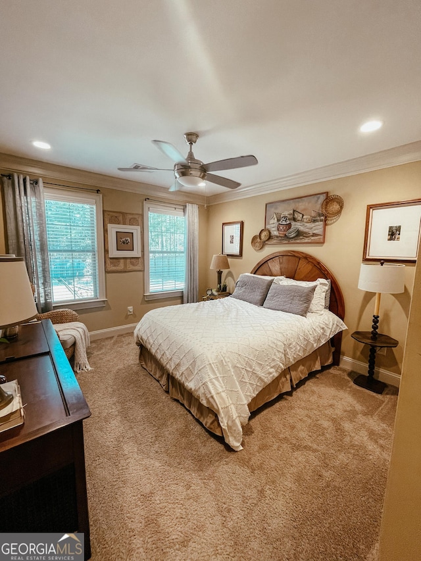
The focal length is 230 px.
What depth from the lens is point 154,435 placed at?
1872mm

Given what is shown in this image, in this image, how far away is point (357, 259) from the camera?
2881 millimetres

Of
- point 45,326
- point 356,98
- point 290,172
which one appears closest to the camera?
point 356,98

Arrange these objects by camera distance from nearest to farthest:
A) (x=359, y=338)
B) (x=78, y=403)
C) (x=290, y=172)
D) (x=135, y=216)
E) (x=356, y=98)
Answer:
1. (x=78, y=403)
2. (x=356, y=98)
3. (x=359, y=338)
4. (x=290, y=172)
5. (x=135, y=216)

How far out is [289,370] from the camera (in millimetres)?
2410

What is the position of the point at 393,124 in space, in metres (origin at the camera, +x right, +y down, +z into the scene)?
(1.61, -1.38, 2.01)

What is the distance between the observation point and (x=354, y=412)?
218 cm

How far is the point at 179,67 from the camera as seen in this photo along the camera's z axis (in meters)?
1.44

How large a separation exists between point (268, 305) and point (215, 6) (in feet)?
8.87

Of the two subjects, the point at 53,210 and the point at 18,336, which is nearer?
the point at 18,336

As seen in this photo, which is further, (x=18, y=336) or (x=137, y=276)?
(x=137, y=276)

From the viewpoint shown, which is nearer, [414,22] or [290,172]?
[414,22]

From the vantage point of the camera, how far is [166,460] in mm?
1648

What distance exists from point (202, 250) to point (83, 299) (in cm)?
251

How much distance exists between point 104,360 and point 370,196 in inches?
157

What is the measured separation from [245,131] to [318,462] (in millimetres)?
2846

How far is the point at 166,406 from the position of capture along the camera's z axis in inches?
87.3

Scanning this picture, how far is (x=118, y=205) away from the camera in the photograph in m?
3.81

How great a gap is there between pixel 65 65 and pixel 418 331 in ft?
7.42

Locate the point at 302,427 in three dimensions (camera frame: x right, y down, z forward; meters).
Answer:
(0.80, 1.28, 1.98)

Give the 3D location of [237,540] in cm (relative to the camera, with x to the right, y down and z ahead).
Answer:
(14, 137, 120)

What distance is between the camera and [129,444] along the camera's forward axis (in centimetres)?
177

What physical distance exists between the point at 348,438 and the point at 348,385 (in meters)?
0.89
